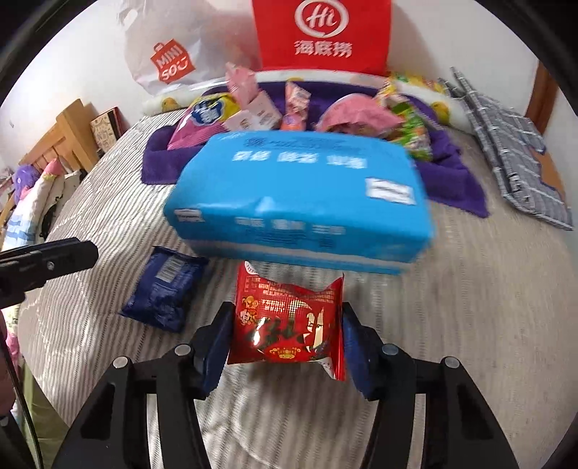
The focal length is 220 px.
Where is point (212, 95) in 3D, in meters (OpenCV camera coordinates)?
(-0.083, -0.175, 0.195)

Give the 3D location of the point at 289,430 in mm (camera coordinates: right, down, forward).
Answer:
(2, 105, 99)

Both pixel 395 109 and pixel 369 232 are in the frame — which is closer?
pixel 369 232

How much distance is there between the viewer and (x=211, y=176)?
0.400ft

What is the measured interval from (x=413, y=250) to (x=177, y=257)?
0.154 m

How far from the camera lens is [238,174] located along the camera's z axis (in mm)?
119

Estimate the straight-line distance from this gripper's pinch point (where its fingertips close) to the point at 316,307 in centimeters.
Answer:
3.6

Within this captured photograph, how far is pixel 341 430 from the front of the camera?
0.315 feet

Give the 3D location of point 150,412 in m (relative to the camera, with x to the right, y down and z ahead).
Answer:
(-0.094, 0.113, 0.102)

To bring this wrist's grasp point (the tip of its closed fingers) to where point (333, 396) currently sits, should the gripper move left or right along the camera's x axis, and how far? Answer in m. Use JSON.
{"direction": "right", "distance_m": 0.027}

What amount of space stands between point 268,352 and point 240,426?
0.213 feet

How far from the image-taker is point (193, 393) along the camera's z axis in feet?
0.202

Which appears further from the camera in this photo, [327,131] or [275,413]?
[327,131]

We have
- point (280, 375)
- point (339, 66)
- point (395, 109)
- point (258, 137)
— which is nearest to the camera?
point (280, 375)

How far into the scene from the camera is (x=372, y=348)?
78 millimetres

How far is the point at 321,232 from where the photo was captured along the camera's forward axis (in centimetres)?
11.1

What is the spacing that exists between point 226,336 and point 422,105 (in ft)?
1.238

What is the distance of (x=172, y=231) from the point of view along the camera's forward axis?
18.0 centimetres

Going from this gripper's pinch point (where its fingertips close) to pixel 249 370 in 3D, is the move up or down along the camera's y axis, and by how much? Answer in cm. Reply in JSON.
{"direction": "down", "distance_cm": 3.6}

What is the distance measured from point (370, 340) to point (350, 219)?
5.6 cm

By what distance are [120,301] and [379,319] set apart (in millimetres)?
201

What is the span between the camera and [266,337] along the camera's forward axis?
3.67 inches

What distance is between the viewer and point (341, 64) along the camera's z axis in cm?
27.2

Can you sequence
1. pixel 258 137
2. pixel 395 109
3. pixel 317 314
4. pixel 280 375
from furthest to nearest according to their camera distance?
pixel 395 109 → pixel 258 137 → pixel 280 375 → pixel 317 314

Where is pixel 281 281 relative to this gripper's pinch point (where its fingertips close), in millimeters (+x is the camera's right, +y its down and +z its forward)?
(-4, -16, 20)

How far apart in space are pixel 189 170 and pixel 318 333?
4.88 inches

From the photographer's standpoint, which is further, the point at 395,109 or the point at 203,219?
the point at 395,109
